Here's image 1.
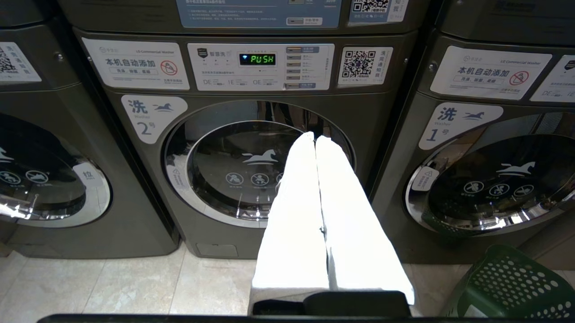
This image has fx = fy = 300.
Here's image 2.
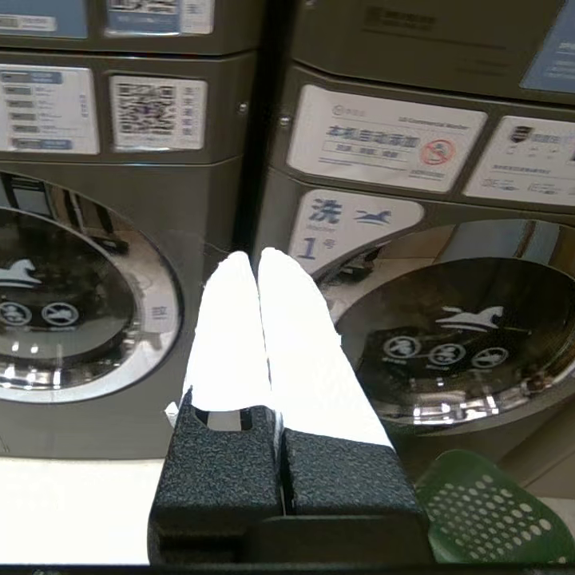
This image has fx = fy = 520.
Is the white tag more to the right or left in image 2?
right
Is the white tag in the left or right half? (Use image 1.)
left
